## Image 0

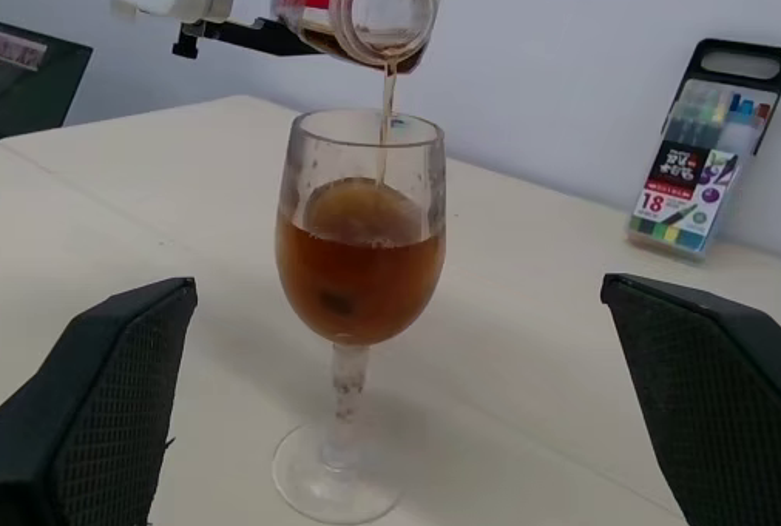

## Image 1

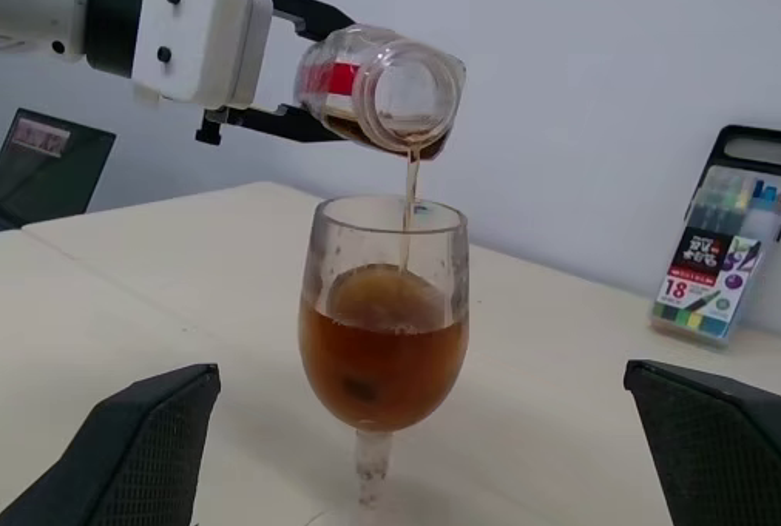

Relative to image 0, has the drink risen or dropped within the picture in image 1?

Dropped.

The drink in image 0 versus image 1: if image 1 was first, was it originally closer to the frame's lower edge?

Yes.

